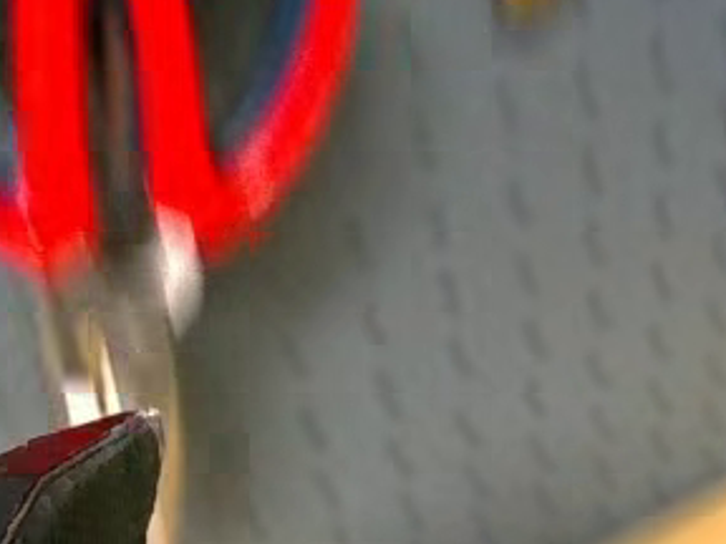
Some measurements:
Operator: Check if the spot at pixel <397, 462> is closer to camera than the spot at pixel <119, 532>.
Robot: nope
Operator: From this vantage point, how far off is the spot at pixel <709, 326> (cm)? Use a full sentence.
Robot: The spot at pixel <709, 326> is at a depth of 33.7 centimeters.
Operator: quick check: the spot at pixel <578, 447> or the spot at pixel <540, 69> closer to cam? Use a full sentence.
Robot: Of the spot at pixel <578, 447> and the spot at pixel <540, 69>, the lower depth value goes to the spot at pixel <540, 69>.
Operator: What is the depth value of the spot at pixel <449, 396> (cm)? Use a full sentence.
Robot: From where the picture was taken, the spot at pixel <449, 396> is about 30.7 centimeters away.
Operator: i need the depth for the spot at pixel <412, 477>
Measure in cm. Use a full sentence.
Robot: The range from the camera to the spot at pixel <412, 477> is 32.1 centimeters.
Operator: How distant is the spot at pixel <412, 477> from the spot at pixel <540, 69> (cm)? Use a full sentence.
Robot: The distance separating the spot at pixel <540, 69> and the spot at pixel <412, 477> is roughly 13.9 centimeters.
